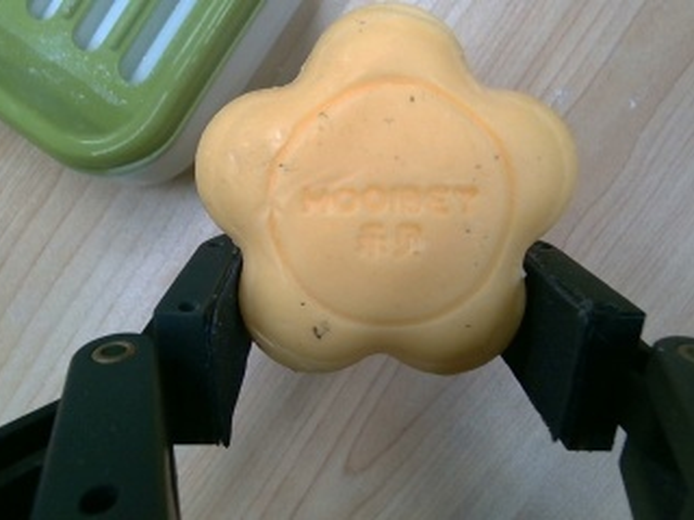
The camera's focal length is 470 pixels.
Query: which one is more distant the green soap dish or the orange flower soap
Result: The green soap dish
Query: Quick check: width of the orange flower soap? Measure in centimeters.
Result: 5.4 centimetres
